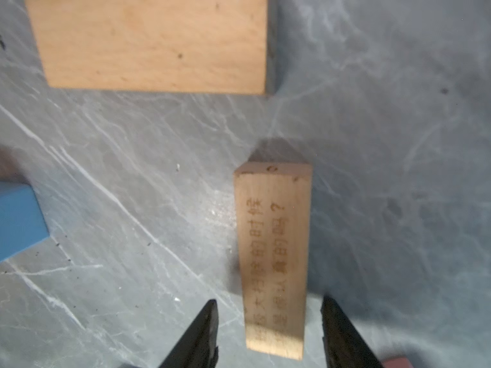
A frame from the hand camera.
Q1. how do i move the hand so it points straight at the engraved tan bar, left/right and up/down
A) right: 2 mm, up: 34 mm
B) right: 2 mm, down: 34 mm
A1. A) right: 2 mm, up: 34 mm

